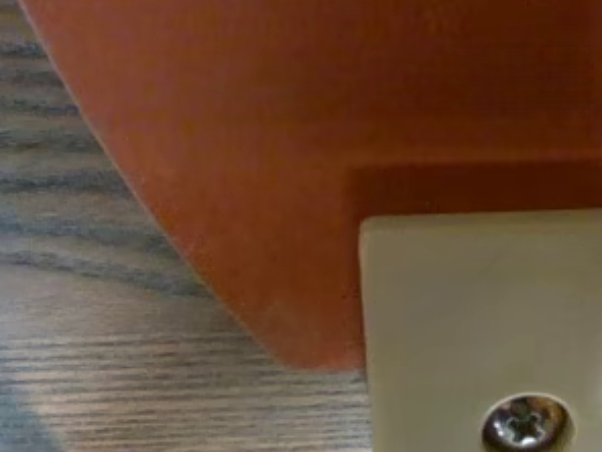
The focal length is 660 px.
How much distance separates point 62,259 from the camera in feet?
0.282

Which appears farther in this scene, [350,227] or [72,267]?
[72,267]

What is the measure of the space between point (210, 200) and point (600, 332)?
0.133ft

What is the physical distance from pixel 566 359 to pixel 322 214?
1.12 inches

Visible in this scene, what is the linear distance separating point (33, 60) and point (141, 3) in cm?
2.3

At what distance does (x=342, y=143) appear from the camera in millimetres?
62

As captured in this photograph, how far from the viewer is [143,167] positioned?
0.214ft

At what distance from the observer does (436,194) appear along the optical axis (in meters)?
0.062

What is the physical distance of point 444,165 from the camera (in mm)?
61

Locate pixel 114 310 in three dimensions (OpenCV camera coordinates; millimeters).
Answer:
(-23, 11, 88)

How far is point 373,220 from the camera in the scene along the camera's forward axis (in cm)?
6.2

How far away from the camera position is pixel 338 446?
9.1cm

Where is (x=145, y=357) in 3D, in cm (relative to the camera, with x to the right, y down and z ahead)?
(-2.0, 1.7, 8.9)

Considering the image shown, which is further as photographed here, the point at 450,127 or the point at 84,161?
the point at 84,161

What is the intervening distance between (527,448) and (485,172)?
0.032 metres

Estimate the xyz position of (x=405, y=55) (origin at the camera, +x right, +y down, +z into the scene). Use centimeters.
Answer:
(0.9, -1.5, 5.9)

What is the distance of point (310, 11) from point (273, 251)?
0.075 ft

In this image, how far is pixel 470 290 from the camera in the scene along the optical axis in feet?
0.203

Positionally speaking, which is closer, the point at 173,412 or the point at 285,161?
the point at 285,161

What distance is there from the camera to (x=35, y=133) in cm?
8.1
